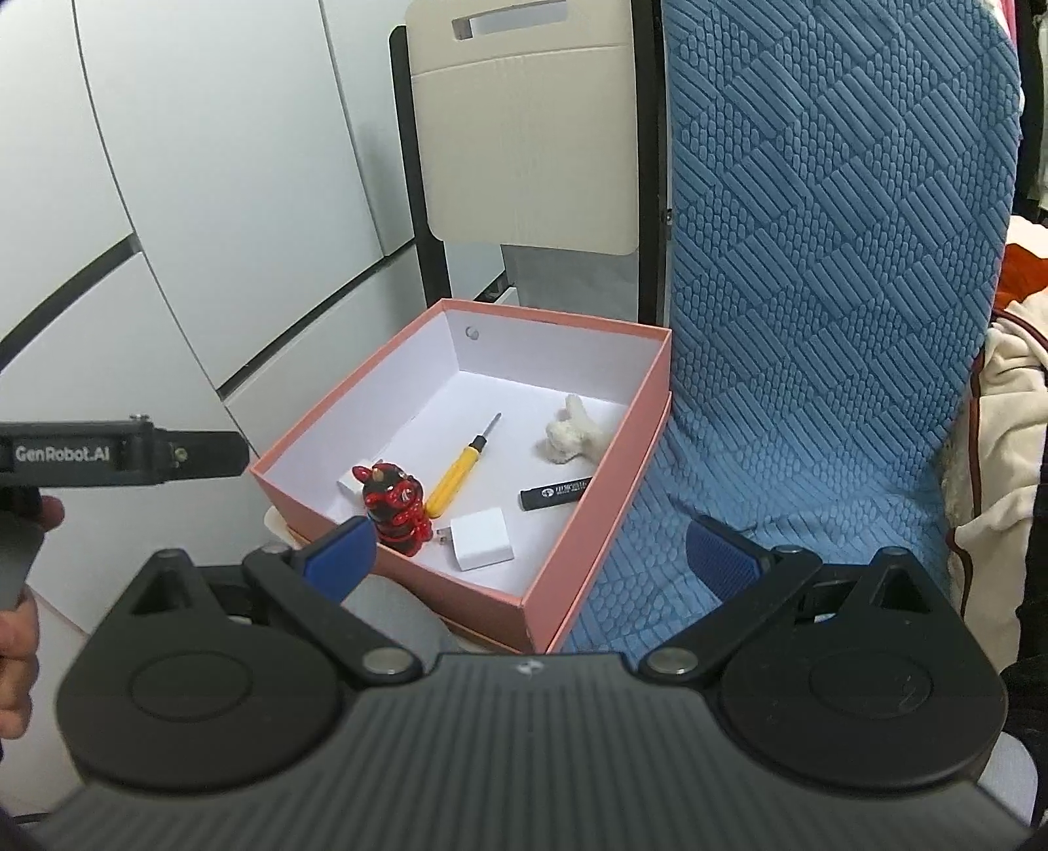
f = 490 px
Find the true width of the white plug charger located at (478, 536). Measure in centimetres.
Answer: 5.2 centimetres
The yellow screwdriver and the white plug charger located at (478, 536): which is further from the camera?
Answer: The yellow screwdriver
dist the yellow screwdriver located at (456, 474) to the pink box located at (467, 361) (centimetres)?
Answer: 19.7 centimetres
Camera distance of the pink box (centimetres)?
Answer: 65.8 centimetres
